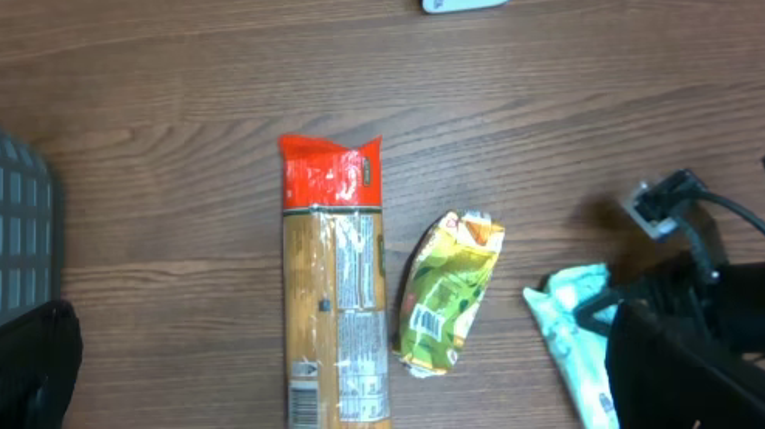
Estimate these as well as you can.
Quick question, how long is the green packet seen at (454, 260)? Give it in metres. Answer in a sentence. The span of the green packet seen at (454, 260) along its longest direction is 0.133 metres.
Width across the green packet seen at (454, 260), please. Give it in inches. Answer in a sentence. The estimated width of the green packet seen at (454, 260) is 2.4 inches.
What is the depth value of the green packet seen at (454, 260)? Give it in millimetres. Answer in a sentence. In camera coordinates, the green packet seen at (454, 260) has a depth of 403 millimetres.
